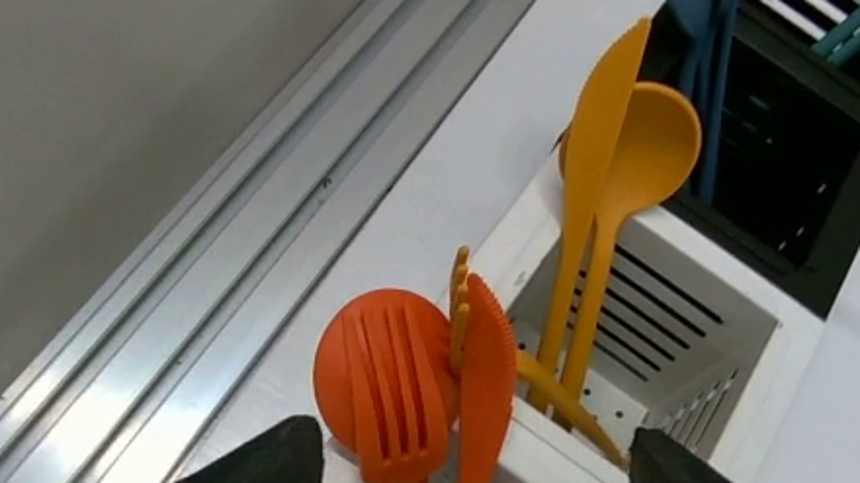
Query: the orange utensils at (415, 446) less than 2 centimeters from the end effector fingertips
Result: no
